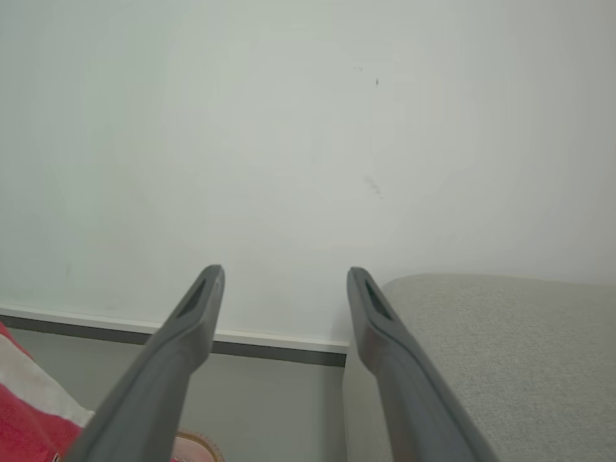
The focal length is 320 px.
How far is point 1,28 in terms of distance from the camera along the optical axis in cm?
49.0

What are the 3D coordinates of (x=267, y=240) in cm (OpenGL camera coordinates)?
(-8.2, -2.0, -61.8)

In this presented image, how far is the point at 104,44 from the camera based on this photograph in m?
0.499

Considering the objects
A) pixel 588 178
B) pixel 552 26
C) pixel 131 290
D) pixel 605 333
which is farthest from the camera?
pixel 131 290

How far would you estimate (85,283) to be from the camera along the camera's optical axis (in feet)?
2.211

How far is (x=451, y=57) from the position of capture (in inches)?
19.37

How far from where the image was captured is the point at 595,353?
301mm

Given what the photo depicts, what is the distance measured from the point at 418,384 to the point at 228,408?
0.652 metres

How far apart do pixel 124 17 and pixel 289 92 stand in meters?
0.281

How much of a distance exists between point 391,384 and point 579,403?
293mm

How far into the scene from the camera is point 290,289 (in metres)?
0.657

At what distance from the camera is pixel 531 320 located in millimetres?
353

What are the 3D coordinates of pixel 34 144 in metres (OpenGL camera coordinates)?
(-0.518, 0.165, -0.561)

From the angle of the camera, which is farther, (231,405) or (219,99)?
(231,405)

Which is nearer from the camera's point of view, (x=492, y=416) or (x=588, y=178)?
(x=492, y=416)

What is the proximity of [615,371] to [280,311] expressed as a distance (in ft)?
1.747

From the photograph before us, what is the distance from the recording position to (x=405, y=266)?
2.054 ft

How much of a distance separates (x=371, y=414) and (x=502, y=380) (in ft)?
0.451

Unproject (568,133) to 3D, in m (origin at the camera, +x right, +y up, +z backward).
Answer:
(0.417, 0.156, -0.522)

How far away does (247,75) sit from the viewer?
0.512 metres

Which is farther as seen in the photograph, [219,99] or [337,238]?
[337,238]

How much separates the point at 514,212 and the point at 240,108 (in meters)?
0.512

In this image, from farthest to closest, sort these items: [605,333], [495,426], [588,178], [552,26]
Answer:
[588,178] → [552,26] → [605,333] → [495,426]
